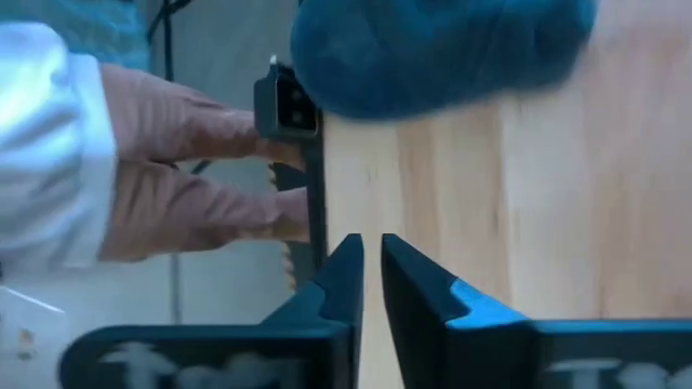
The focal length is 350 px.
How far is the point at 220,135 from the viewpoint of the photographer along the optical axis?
74.2 centimetres

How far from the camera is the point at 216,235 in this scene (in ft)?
2.529

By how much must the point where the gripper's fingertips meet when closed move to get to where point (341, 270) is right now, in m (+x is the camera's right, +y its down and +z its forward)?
(-0.012, -0.002, -0.031)

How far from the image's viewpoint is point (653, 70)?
180 millimetres

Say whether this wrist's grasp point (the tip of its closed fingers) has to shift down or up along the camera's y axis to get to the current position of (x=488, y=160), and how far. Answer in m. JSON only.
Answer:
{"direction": "up", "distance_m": 0.041}

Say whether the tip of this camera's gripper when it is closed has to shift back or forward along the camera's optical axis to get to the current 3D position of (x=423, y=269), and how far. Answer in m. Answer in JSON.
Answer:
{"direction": "back", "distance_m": 0.029}

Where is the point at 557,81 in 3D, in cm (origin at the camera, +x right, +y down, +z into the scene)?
(12.4, -6.6, 20.4)

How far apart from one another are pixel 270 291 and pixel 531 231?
1393mm

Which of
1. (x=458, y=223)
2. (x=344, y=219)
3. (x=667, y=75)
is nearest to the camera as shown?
(x=667, y=75)

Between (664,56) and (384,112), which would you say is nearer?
(664,56)

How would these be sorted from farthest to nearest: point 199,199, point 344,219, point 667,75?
point 199,199 > point 344,219 > point 667,75

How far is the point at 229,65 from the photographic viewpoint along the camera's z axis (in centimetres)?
162.5

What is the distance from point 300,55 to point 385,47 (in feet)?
0.264

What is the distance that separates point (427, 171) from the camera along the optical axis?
0.818 feet

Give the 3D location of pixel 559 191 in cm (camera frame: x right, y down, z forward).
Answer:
(12.4, -0.2, 20.3)

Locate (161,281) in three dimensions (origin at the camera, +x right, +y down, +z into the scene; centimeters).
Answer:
(-104.2, 49.1, 198.4)

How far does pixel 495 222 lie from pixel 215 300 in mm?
1701

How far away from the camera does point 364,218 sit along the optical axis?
0.916ft

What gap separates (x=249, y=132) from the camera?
0.793 metres

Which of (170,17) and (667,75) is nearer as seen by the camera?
(667,75)

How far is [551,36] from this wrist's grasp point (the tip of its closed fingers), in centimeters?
13.2

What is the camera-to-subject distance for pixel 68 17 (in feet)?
5.684

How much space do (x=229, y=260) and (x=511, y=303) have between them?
1.572 meters

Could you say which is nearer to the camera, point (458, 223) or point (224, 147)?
point (458, 223)

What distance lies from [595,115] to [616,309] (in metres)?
0.107

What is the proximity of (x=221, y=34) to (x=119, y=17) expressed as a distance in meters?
0.738

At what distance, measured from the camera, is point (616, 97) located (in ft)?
0.616
